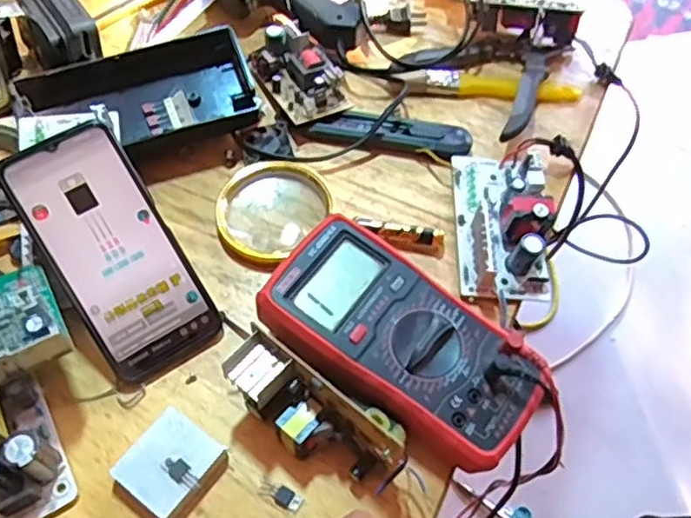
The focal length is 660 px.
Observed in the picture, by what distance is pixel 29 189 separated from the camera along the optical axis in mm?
428

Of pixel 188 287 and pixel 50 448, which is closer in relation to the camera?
pixel 50 448

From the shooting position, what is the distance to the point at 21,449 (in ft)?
1.259

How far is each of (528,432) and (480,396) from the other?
608 mm

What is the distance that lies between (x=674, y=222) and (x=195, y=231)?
0.973 metres

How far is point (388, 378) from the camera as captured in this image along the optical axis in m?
0.405

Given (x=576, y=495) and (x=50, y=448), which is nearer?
(x=50, y=448)

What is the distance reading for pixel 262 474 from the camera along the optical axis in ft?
1.368

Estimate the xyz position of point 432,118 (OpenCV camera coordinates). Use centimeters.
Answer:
(7.5, -12.1, 56.9)

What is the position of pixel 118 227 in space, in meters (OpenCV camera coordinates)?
(-0.151, -0.021, 0.442)

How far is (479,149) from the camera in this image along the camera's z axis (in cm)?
55.5

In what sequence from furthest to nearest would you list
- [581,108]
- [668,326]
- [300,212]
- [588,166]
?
1. [588,166]
2. [668,326]
3. [581,108]
4. [300,212]

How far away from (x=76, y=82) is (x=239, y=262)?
207mm

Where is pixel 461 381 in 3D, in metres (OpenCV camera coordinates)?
(0.072, 0.076, 0.410)

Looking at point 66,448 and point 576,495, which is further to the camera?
point 576,495

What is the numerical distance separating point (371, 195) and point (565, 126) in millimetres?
185

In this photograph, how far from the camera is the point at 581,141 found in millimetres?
556

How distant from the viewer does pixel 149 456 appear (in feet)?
1.333

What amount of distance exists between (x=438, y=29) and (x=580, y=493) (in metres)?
0.690

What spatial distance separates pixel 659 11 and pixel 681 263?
0.607m

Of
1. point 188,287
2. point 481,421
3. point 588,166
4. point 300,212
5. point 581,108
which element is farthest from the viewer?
point 588,166

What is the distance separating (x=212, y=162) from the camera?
1.765ft

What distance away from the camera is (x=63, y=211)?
43.3 cm
